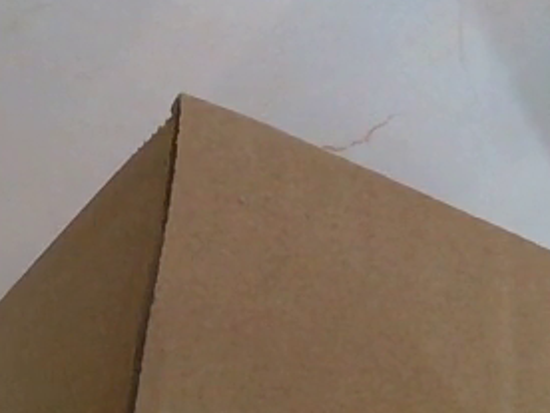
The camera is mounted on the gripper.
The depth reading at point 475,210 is 369 millimeters.
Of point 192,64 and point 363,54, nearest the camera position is point 192,64.
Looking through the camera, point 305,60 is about 344 millimeters away.
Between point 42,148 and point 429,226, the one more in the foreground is point 429,226.
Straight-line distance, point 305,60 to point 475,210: 104 millimeters.
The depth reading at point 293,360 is 87 millimeters.
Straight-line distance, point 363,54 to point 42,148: 168 millimeters.
